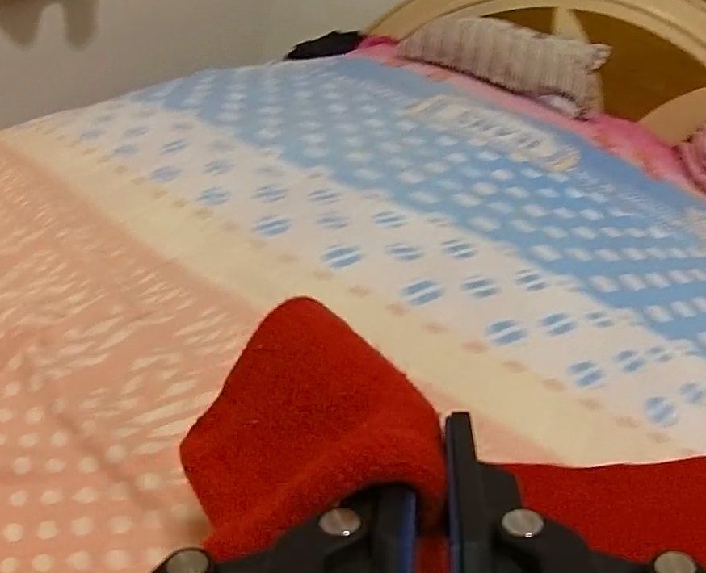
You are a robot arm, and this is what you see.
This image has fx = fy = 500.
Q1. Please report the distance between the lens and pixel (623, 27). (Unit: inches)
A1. 51.0 in.

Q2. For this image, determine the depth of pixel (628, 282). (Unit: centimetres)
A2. 50.4 cm.

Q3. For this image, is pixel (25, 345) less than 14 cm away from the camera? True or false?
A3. False.

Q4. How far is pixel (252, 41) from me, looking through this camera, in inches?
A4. 75.2 in.

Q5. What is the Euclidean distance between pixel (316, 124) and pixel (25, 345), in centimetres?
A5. 51.8 cm.

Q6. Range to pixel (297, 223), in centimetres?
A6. 43.7 cm.

